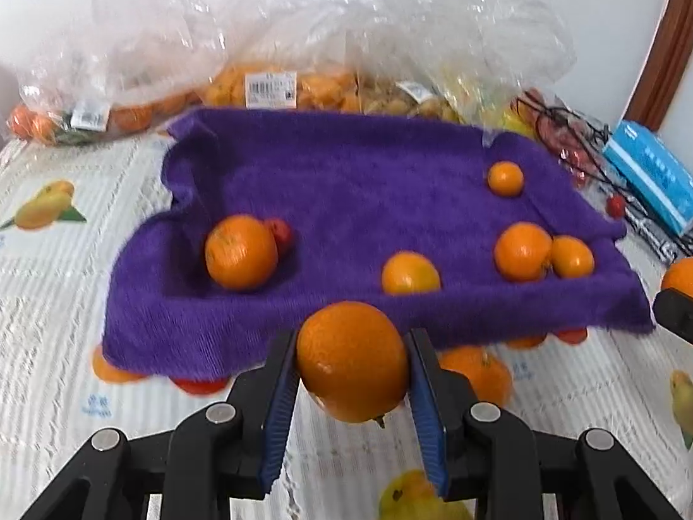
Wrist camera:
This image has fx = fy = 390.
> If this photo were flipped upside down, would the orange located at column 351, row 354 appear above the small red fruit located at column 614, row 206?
yes
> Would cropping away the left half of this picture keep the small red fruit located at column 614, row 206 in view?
yes
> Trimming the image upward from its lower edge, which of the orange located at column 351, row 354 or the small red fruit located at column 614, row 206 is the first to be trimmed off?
the orange
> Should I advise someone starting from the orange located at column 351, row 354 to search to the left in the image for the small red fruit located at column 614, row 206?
no
